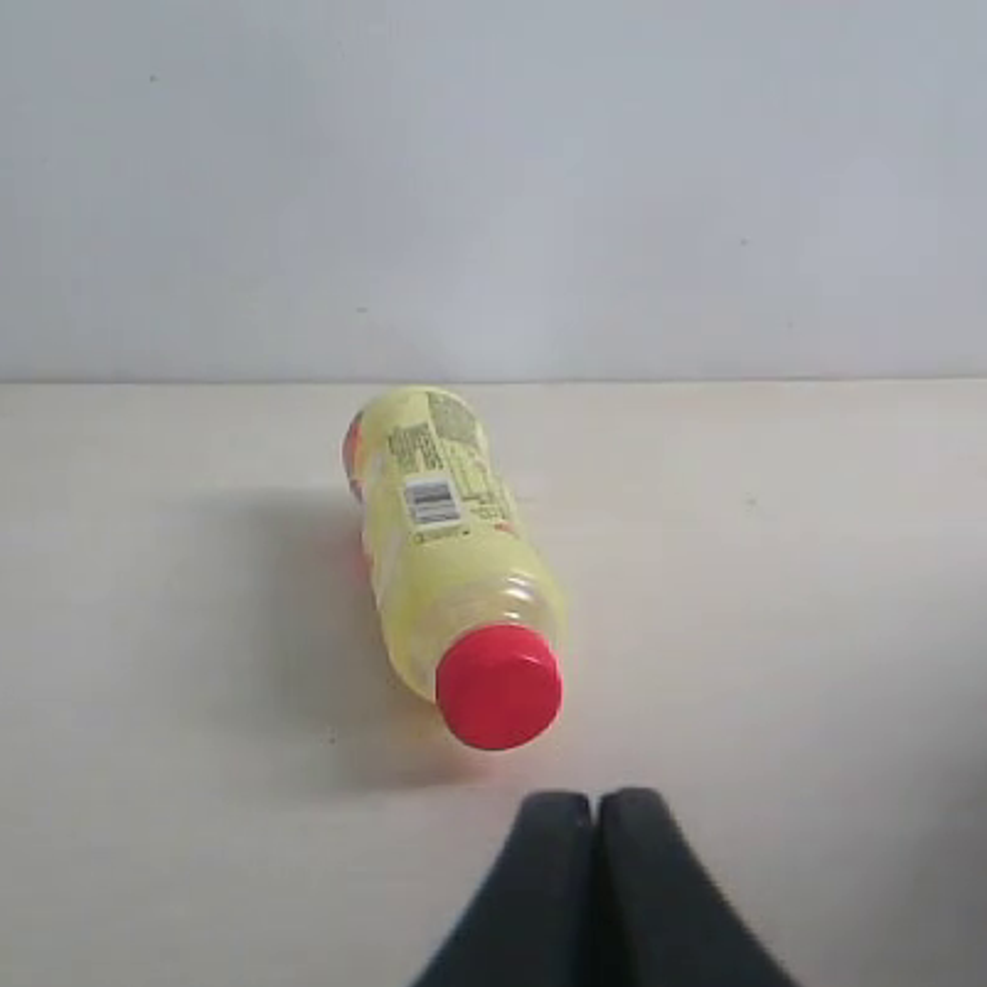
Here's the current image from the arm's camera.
Question: moving the yellow bottle right: does that increase its distance from the gripper? (yes/no)
Answer: no

Question: If the gripper's fingertips can go 15 centimeters, is the red cap at (498,678) close enough to reach in a straight line? (yes/no)
Answer: no

